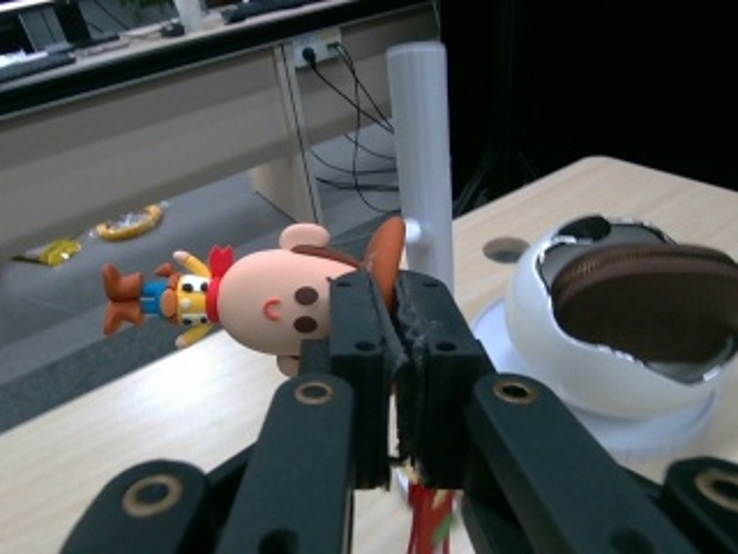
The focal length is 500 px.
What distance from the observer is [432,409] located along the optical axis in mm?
81

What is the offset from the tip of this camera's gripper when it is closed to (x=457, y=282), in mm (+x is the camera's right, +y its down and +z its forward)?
(79, -2, 366)

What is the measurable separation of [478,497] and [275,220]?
204.4 cm

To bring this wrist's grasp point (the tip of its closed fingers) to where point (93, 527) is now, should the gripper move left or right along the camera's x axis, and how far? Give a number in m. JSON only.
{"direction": "left", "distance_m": 0.032}

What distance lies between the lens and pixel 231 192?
234.5 cm

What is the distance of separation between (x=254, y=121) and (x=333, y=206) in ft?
1.78

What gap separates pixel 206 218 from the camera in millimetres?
2151

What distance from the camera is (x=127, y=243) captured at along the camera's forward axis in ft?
6.69

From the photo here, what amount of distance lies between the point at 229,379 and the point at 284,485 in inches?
14.53

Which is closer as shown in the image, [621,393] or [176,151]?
[621,393]

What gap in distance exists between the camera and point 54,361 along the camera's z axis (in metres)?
1.47

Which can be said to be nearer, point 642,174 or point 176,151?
point 642,174

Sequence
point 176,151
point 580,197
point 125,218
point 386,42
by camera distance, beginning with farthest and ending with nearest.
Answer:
1. point 125,218
2. point 386,42
3. point 176,151
4. point 580,197

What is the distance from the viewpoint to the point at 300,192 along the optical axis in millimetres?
1881

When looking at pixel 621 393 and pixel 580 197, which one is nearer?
pixel 621 393

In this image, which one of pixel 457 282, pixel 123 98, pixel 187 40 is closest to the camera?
pixel 457 282

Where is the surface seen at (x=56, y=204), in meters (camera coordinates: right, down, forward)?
(-0.876, -0.203, 1.351)

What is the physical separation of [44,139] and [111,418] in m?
1.20

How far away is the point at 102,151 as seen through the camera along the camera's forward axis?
1358mm

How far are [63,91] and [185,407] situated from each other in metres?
0.91

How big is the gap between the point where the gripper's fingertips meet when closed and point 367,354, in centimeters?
3.6

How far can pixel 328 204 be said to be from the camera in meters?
2.05

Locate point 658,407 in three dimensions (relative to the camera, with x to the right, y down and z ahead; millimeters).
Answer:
(162, 73, 287)

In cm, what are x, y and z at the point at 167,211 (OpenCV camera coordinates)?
(-92.8, -30.1, 224.9)

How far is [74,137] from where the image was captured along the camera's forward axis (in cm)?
130.4

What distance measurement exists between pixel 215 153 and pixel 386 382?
1.61 m

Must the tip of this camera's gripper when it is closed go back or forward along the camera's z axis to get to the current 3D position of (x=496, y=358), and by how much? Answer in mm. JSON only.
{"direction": "forward", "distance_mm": 261}
